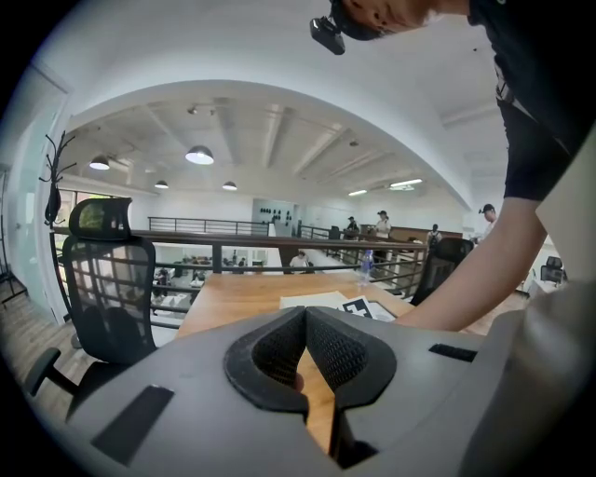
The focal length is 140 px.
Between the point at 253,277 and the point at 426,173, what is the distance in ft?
9.126

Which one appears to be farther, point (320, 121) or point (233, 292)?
point (320, 121)

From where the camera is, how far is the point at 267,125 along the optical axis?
10.746 ft

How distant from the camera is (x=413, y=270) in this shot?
1723 millimetres

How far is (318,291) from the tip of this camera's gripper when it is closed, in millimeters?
660

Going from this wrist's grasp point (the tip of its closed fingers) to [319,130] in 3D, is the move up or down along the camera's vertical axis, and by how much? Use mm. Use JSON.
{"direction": "up", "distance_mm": 2988}

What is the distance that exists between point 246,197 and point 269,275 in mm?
5663

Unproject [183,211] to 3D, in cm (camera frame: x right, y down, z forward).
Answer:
(-501.3, -110.8, 493.2)

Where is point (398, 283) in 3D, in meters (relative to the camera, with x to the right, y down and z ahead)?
(1.727, 0.838, 2.155)

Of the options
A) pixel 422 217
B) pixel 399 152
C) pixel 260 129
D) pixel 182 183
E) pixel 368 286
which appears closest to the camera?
pixel 368 286

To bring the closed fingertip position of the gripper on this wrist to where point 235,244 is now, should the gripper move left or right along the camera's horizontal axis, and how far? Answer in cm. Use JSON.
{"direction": "left", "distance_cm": 44.8}

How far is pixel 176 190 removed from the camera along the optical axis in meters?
4.655

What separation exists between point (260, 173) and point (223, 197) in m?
1.902

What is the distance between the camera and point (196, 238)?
0.787m

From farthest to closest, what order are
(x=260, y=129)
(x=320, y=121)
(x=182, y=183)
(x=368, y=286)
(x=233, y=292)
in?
(x=182, y=183)
(x=260, y=129)
(x=320, y=121)
(x=368, y=286)
(x=233, y=292)

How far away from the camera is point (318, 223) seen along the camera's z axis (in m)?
6.580

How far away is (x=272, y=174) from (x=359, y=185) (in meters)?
3.836

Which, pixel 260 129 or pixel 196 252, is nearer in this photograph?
pixel 260 129

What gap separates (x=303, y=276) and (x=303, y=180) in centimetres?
601.1

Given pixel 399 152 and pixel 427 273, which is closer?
pixel 427 273

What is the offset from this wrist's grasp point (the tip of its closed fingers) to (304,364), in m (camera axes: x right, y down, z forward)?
(0.002, 0.287, 0.187)

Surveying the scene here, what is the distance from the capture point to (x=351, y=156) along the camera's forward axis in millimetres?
4138

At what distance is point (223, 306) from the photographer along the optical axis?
18.54 inches

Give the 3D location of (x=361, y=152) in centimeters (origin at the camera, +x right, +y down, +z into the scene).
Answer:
(187.7, -263.4, 379.0)

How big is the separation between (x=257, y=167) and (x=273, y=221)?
2.472 m

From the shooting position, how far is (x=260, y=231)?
6172mm

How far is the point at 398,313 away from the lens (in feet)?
1.681
